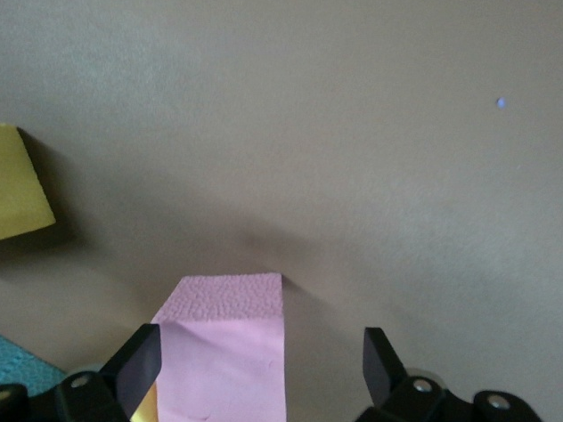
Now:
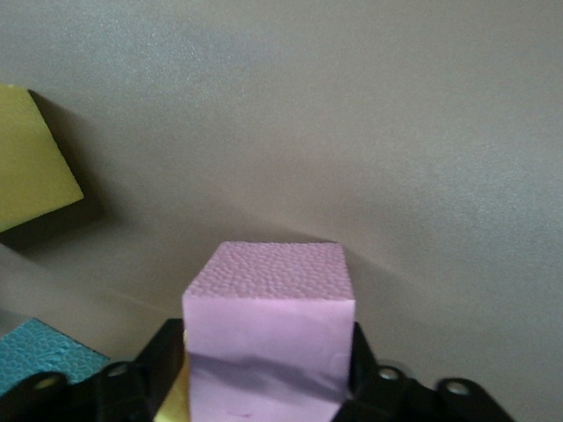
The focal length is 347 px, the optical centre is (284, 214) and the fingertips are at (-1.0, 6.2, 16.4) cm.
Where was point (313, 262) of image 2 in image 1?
[256, 289]
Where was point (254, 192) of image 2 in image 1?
[207, 229]
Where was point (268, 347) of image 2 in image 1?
[218, 358]
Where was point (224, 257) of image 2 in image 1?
[184, 290]
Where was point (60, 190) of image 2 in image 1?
[35, 214]
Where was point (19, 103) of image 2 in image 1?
[8, 140]
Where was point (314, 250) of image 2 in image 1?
[259, 280]
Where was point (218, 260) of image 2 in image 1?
[179, 292]
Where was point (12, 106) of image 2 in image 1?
[3, 142]
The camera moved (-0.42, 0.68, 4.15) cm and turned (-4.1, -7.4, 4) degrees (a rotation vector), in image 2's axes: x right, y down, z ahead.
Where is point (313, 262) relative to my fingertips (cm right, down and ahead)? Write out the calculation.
Match in image 1: (256, 289)
Lens distortion: small
Without the rotation = (256, 289) rotated by (4.1, 7.4, -4) degrees = (305, 263)
Shift in x = 305 - 313 = -8 px, too small to triangulate
Depth ≈ 14.6 cm
Right of the camera = (x - centre x) * depth / focal length = (313 - 284) * 14.6 / 347 = 1.2 cm
Down from the camera = (y - centre y) * depth / focal length = (262 - 214) * 14.6 / 347 = 2.0 cm
Offset = (right, down, depth) - fingertips = (1.2, 2.0, 14.6) - (-1.0, 6.2, 16.4) = (2.2, -4.2, -1.8) cm
Between the fingers? no
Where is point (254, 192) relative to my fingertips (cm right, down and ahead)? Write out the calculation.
Match in image 1: (207, 229)
Lens distortion: small
Without the rotation = (207, 229) rotated by (4.1, 7.4, -4) degrees = (253, 208)
Shift in y = 208 - 192 = 16 px
Pixels from centre = 208 - 214 = -6 px
Depth = (focal length * move down - pixels from centre * move ahead) / shift = (347 * 0.68 - (-6) * 4.15) / 16 = (235.96 - (-24.9)) / 16 = 260.86 / 16 = 16.3 cm
Right of the camera = (x - centre x) * depth / focal length = (254 - 284) * 16.3 / 347 = -1.4 cm
Down from the camera = (y - centre y) * depth / focal length = (192 - 214) * 16.3 / 347 = -1.0 cm
Offset = (right, down, depth) - fingertips = (-1.4, -1.0, 16.3) - (-1.0, 6.2, 16.4) = (-0.4, -7.2, -0.1) cm
Between the fingers? no
